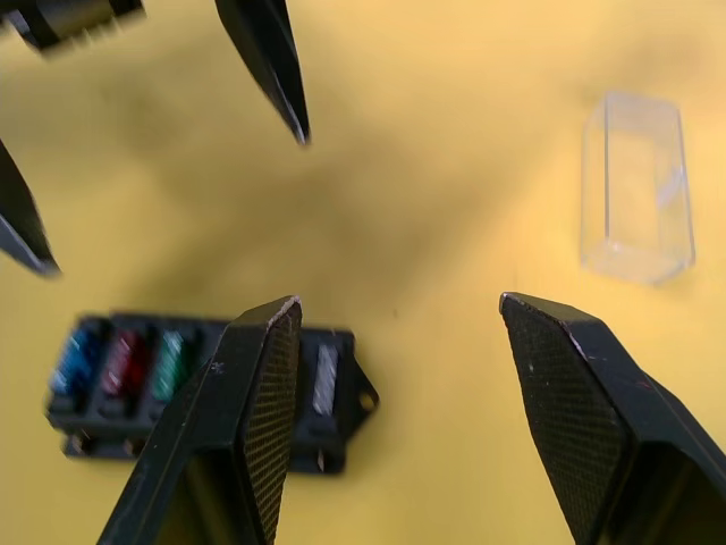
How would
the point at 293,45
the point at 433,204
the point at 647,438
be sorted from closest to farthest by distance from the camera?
the point at 647,438
the point at 293,45
the point at 433,204

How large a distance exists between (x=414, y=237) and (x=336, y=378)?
83mm

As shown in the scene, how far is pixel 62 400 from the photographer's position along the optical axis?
0.441 ft

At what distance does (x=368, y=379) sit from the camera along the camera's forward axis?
0.522 feet

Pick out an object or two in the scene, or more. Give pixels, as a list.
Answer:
- clear cover (635, 187)

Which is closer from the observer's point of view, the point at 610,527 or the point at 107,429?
the point at 610,527

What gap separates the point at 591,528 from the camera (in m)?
0.07

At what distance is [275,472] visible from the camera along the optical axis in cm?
7.3

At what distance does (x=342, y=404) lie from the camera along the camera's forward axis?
136 millimetres

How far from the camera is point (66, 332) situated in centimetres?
16.8

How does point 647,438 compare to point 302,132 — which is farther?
point 302,132

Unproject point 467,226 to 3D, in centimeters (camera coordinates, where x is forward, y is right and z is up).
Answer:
(20.4, 4.8, 2.0)

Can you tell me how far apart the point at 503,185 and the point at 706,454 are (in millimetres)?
173

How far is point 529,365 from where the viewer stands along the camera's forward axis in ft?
0.30

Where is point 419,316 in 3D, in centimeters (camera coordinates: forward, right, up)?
(17.8, 2.2, -1.8)

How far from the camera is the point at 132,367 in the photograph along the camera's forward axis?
141 millimetres

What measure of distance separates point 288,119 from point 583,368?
0.315ft

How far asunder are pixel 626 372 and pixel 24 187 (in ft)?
0.47
